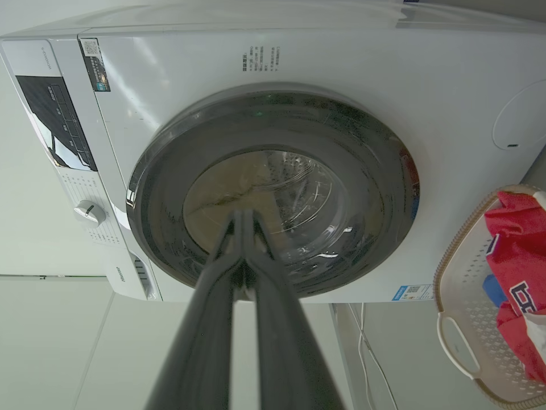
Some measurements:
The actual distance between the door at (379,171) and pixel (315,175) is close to 123 mm.
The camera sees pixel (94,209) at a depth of 493 mm.
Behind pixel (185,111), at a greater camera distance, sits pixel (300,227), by 237 mm.
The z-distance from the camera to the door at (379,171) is 433 mm.
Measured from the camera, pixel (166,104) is 377 mm away.
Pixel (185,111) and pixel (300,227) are 346 mm apart.
